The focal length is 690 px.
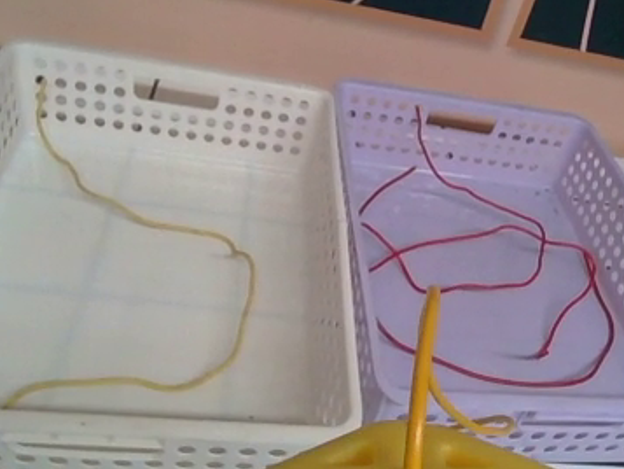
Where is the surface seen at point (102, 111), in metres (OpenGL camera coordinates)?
(-0.169, 0.101, -0.584)

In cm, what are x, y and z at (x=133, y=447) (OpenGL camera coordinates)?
(-8.1, -9.7, -33.3)

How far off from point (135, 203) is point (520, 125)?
0.35m

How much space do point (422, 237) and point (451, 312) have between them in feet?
0.28

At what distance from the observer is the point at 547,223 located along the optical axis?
634 millimetres

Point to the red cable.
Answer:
[539,256]

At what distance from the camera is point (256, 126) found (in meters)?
0.60

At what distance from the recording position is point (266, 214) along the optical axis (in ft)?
1.87

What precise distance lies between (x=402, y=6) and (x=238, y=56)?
170mm

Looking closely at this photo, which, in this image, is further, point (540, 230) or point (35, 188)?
point (540, 230)

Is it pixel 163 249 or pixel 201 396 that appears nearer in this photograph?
pixel 201 396

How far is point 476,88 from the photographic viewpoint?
2.357ft

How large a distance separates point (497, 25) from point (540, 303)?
294mm

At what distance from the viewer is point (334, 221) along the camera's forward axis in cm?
46.6

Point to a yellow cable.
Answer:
(252, 279)

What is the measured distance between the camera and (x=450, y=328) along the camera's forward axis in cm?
51.2

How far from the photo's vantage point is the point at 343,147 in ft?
1.72

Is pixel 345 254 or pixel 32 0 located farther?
pixel 32 0

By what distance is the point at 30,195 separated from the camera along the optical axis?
21.29 inches
